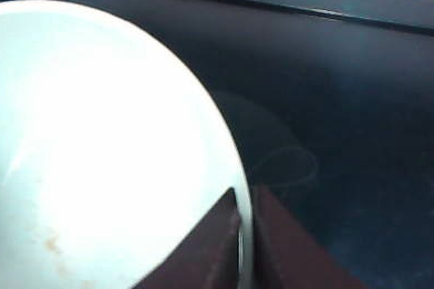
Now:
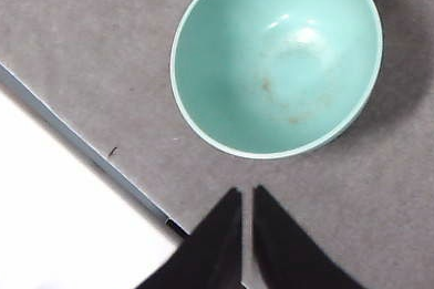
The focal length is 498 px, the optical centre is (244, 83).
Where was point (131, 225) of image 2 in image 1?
out of view
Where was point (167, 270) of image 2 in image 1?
on the gripper
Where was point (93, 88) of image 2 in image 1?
out of view
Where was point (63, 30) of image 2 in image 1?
out of view
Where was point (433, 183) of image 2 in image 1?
out of view
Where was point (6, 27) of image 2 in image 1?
out of view
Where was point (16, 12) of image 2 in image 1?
out of view
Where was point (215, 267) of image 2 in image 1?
on the gripper
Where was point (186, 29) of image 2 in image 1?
out of view
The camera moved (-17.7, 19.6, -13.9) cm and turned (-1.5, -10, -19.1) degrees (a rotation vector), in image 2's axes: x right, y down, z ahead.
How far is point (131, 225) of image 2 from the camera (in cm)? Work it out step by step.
Match in image 1: out of view, so can't triangulate
Depth by eye: about 33.2 cm
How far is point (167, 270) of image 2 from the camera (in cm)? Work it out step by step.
Match in image 1: it moves with the camera, so can't triangulate
Depth by eye: about 8.3 cm
